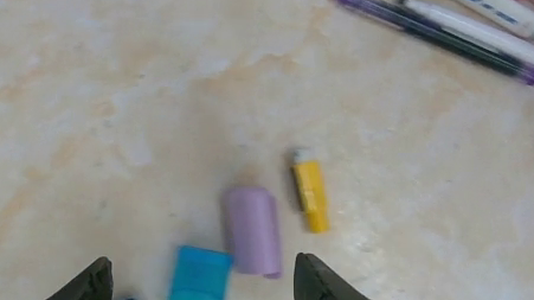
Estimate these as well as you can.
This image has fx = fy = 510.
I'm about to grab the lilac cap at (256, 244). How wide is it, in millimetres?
22 millimetres

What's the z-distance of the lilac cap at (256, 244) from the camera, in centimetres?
23.2 centimetres

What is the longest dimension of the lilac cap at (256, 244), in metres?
0.040 metres

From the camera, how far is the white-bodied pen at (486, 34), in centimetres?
25.7 centimetres

